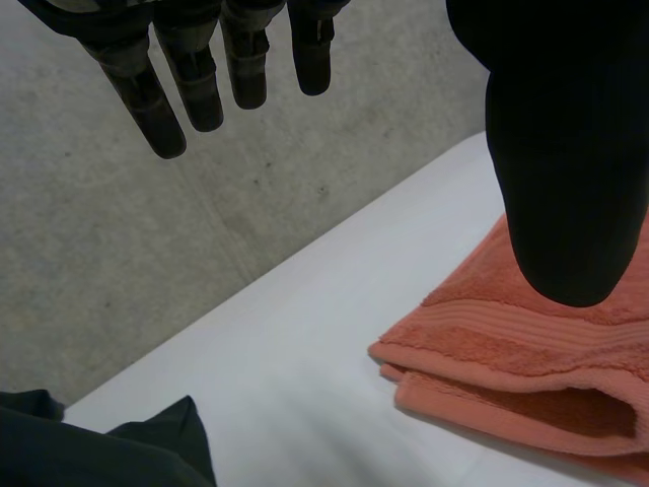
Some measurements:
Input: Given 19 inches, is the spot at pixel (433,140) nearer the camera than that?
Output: No
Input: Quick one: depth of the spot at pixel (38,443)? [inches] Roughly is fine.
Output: It's about 8 inches away.
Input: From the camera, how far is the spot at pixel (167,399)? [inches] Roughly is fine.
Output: Around 18 inches.
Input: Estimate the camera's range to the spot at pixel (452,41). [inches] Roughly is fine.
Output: 37 inches, roughly.
